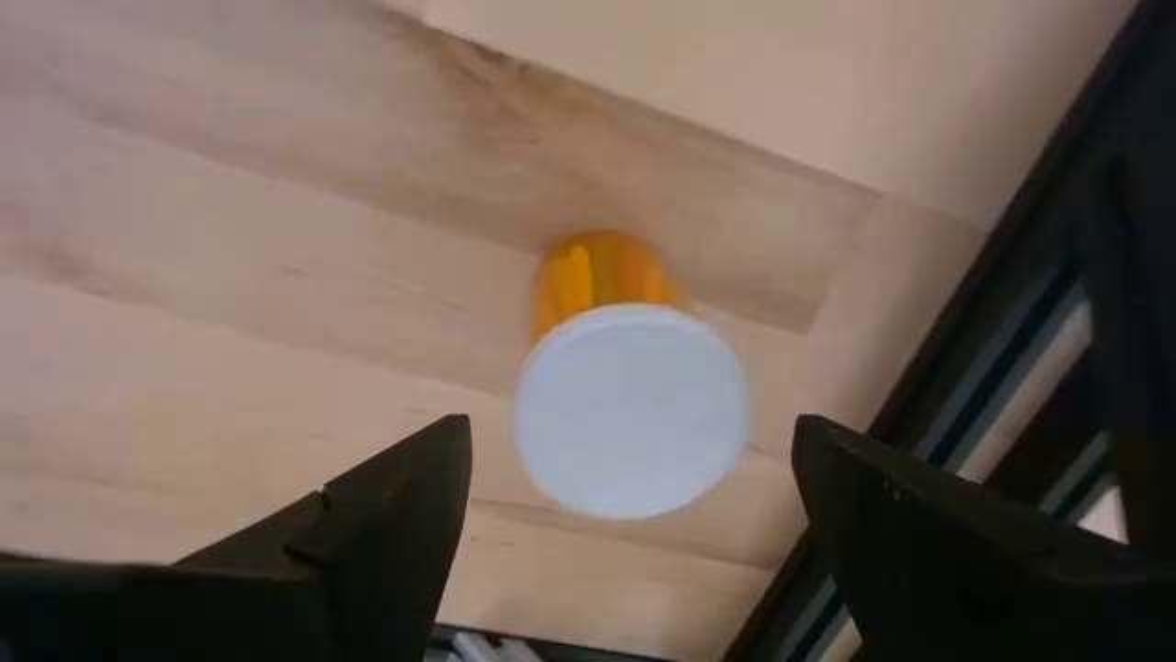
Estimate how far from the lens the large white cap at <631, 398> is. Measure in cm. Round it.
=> approximately 11 centimeters
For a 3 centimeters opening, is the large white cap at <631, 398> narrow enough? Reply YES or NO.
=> NO
